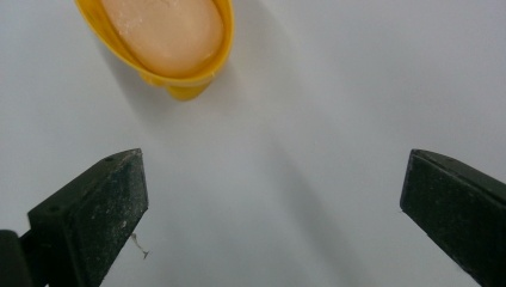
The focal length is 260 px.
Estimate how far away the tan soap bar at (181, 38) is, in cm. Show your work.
Physical span ≈ 5.7 cm
Edges: (123, 38), (222, 38)
Span in the image = 222 - 123 = 99 px
Distance from the camera = focal length * physical span / span in the image = 260 * 5.7 / 99 = 15.0 cm
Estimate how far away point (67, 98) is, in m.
0.19
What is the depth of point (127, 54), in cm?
15.0
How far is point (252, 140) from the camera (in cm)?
17.5
